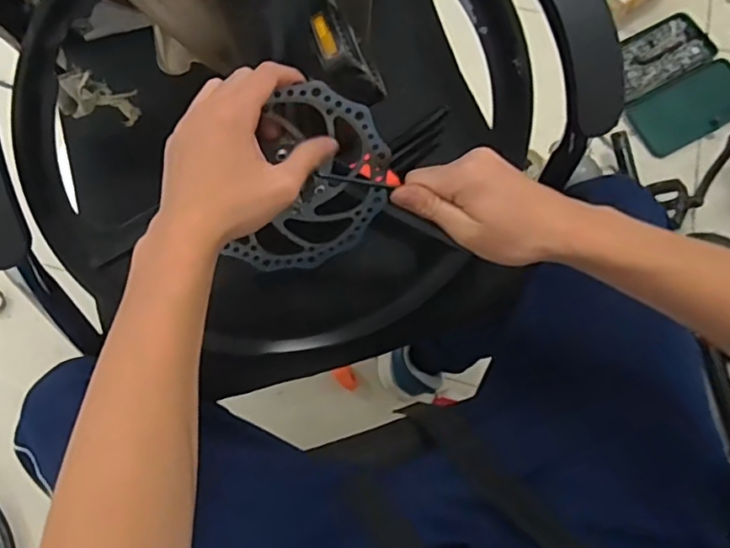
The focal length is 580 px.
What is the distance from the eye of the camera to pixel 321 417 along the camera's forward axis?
101.5cm

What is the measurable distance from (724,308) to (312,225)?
0.269 metres

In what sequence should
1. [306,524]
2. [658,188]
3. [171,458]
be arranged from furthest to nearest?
[658,188]
[306,524]
[171,458]

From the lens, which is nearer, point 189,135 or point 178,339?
point 178,339

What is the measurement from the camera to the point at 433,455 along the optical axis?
21.04 inches

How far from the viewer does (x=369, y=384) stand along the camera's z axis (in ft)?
3.265

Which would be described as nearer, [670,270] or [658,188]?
[670,270]

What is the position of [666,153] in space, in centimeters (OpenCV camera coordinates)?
(57.3, -23.7, 120.0)

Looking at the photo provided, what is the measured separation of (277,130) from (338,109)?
0.151ft

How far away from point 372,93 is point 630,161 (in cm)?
83.2

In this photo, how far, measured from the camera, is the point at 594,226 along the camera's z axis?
404 mm

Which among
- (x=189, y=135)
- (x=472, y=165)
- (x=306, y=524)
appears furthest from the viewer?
(x=306, y=524)

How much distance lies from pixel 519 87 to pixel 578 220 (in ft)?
0.450

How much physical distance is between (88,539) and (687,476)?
473 millimetres

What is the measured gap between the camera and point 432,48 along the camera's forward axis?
68.9cm

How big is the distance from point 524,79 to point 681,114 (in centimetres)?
89.5

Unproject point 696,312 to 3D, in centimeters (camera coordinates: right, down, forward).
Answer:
(19.4, 2.2, 37.9)

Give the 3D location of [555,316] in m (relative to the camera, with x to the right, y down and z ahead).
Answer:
(0.176, 0.039, 0.584)

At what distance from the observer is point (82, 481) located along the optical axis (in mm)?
252

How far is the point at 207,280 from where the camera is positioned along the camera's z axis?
1.104 feet

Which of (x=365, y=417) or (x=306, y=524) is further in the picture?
(x=365, y=417)

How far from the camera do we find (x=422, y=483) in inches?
20.21

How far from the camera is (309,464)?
0.527 meters
